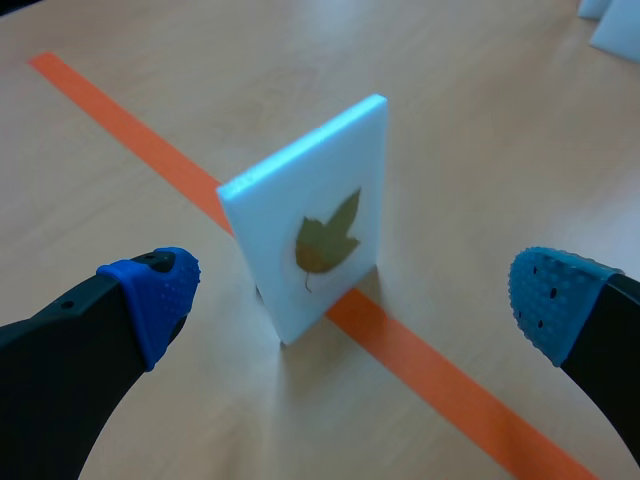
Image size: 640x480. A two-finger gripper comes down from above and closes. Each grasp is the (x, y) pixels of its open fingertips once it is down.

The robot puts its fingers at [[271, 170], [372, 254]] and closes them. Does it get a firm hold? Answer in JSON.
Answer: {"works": true}

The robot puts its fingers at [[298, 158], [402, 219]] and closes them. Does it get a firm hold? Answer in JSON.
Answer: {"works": true}

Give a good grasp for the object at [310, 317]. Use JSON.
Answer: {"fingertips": [[206, 248], [413, 164]]}

